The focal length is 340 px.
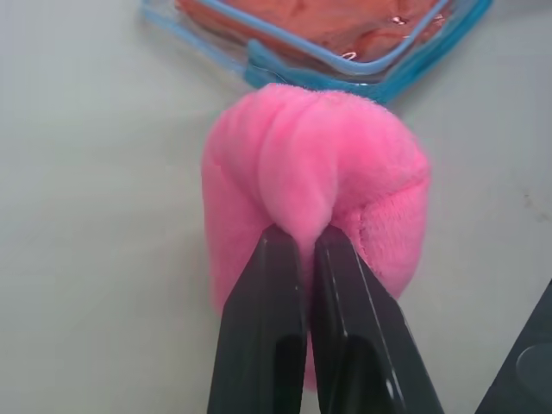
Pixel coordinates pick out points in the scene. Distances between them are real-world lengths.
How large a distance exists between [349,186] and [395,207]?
0.62 inches

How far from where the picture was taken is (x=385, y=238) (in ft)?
0.31

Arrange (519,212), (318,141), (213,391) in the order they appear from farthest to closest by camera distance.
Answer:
(519,212) > (318,141) > (213,391)

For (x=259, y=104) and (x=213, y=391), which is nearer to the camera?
(x=213, y=391)

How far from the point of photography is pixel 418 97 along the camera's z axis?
0.20m

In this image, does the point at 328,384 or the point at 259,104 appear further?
the point at 259,104

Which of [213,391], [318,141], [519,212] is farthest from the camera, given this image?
[519,212]

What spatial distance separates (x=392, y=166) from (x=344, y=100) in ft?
0.07

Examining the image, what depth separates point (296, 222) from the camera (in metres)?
0.08

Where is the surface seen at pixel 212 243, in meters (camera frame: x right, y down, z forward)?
(-0.021, 0.012, 0.114)

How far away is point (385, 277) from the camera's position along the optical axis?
0.314ft

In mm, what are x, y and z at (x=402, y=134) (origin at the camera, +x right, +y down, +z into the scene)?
(34, -20, 90)

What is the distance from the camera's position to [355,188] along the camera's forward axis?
89 millimetres

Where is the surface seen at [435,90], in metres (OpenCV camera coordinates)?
(0.097, -0.072, 0.206)

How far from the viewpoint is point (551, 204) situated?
185 millimetres

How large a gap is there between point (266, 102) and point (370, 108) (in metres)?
0.03

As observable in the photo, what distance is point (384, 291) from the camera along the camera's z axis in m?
0.07

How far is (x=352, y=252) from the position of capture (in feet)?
0.24

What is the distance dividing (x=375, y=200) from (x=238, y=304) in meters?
0.05

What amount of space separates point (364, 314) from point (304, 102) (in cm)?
5.5

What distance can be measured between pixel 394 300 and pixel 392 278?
0.110 feet

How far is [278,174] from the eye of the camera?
0.08 metres
